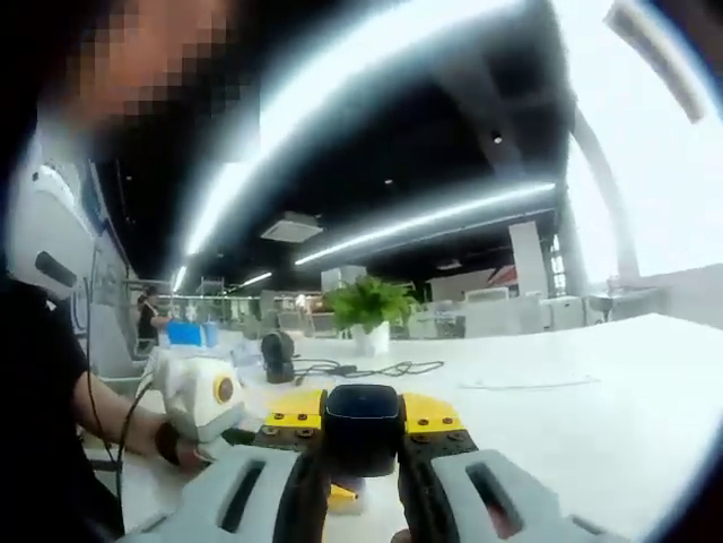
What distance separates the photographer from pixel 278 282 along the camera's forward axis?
17.650 feet

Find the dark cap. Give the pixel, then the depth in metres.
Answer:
(362, 428), 0.078 metres

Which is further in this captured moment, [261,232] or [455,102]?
[261,232]

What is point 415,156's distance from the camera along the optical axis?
103.42 inches

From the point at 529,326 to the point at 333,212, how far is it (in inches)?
132.93

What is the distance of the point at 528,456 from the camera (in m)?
0.163

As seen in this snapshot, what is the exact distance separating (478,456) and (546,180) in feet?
14.330

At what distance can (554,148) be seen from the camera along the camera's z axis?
2191 millimetres

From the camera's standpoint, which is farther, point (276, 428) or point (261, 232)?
point (261, 232)

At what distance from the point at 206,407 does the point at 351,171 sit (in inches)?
121.38

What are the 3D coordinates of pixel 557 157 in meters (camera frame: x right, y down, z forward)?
(2.665, -1.760, 2.354)

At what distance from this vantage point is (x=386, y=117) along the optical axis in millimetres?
1996

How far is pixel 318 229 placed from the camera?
404.5cm

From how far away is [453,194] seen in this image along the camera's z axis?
11.384 feet

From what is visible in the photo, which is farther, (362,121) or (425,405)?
(362,121)

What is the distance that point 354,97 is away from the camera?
5.651 feet

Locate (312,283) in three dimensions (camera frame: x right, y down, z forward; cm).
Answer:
(-138.5, 8.6, 536.9)

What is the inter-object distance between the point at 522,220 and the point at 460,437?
5345 millimetres
